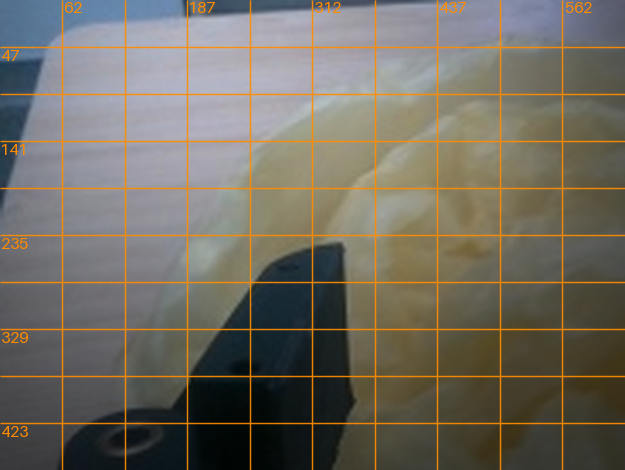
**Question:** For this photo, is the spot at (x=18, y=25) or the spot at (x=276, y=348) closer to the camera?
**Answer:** The spot at (x=276, y=348).

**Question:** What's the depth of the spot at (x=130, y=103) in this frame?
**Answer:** Approximately 39.7 centimeters.

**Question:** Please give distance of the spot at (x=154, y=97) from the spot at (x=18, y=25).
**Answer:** Approximately 123.9 centimeters.

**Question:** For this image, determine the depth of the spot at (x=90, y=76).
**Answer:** Approximately 41.9 centimeters.

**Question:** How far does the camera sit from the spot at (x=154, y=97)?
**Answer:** Approximately 40.0 centimeters.

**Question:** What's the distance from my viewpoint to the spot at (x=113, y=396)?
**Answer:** Approximately 25.6 centimeters.

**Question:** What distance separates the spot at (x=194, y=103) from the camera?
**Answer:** Approximately 39.4 centimeters.

